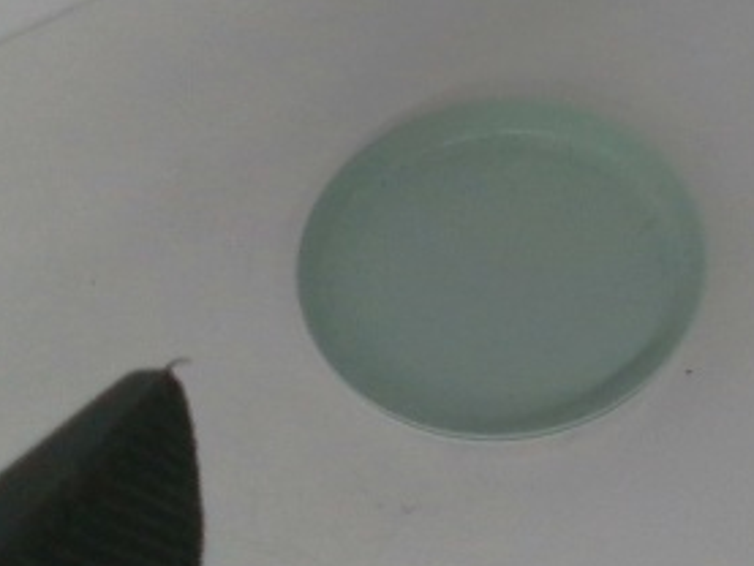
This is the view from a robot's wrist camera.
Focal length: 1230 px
| the mint green bowl at (504, 265) span across (millimetres) | 184 |
| depth reading for the mint green bowl at (504, 265) (millimetres) | 570 |
